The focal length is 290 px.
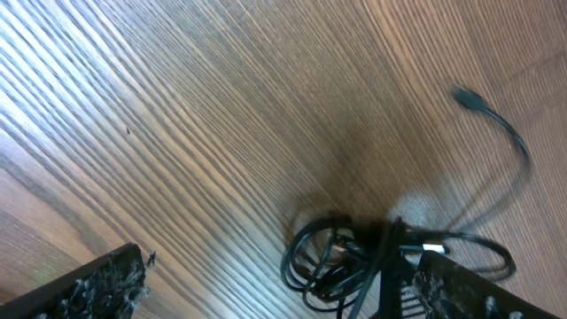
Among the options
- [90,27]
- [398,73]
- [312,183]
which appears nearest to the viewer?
[90,27]

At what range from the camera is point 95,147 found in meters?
0.188

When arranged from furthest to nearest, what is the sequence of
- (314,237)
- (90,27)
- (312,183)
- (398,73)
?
(314,237)
(312,183)
(398,73)
(90,27)

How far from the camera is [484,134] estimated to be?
0.689ft

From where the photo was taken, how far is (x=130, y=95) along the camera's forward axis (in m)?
0.177

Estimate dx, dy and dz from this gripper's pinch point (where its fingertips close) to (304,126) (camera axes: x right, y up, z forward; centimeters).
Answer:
(1.5, 5.7, 10.0)

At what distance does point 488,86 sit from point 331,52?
11.4 cm

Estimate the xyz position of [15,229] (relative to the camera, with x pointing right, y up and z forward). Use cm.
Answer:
(-19.5, -5.0, 20.6)

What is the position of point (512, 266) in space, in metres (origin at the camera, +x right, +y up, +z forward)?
(0.215, -0.100, 0.268)

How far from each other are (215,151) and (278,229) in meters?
0.079

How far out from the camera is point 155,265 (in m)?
0.230

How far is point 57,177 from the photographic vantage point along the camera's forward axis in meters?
0.194

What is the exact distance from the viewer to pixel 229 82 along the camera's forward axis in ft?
0.588

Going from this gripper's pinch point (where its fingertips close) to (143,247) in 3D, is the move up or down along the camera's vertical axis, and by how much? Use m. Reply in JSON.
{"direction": "down", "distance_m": 0.034}

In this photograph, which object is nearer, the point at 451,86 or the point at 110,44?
the point at 110,44

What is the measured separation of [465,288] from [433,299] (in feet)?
0.056

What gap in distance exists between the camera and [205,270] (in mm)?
236

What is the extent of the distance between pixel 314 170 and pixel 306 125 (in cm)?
3.5

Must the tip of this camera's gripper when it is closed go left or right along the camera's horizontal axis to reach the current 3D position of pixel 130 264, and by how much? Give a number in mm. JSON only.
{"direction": "left", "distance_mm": 46}

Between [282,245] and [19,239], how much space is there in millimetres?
195

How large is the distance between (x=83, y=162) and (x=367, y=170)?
0.647 feet

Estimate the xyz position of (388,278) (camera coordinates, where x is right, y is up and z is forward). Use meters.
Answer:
(0.079, -0.090, 0.217)

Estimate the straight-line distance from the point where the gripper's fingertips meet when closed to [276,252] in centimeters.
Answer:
14.7

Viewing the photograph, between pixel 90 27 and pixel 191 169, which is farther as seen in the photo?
pixel 191 169

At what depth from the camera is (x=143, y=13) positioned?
6.31 inches

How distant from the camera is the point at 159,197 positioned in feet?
0.676

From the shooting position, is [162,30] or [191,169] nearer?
[162,30]
